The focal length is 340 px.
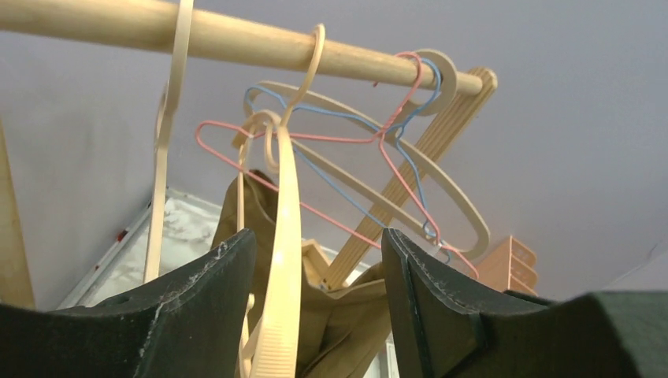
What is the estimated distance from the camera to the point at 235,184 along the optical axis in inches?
16.89

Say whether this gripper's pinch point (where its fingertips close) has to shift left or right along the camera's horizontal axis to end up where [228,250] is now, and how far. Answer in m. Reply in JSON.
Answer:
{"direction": "left", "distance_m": 0.029}

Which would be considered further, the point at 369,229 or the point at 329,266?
the point at 329,266

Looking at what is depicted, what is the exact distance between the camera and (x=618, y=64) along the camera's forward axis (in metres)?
0.59

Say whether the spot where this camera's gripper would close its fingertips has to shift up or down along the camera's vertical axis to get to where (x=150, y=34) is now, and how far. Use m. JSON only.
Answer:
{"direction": "up", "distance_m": 0.102}

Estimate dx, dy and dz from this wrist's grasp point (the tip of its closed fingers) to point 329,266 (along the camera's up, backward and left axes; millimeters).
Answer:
(-152, -644, 11)

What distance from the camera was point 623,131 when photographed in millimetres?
663

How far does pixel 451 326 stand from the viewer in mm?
64

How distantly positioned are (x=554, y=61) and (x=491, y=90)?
0.23 m

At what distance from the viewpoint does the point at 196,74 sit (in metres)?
0.67

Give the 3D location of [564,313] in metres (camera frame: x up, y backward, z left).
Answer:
(-0.014, -0.039, -0.026)

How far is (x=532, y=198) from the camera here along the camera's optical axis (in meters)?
0.78

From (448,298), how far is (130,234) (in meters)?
0.79

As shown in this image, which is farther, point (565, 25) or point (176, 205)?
point (176, 205)

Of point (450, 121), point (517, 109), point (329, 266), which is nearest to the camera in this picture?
point (450, 121)

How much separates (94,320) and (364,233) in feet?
2.13

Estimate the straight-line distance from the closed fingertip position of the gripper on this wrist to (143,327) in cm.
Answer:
9.4

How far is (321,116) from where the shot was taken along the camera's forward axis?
0.70 metres

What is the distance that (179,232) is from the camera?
2.492ft

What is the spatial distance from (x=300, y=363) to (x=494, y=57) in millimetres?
619

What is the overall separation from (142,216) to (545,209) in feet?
3.03

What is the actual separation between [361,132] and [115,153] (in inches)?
17.76

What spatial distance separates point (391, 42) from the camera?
60.6cm

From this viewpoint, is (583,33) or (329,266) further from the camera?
(329,266)

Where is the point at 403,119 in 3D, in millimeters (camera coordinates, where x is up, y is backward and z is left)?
(92, -426, -83)

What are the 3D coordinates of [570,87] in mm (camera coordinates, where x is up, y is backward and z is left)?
(196, -623, -431)

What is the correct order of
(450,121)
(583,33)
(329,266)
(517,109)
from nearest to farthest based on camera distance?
(450,121) < (583,33) < (517,109) < (329,266)
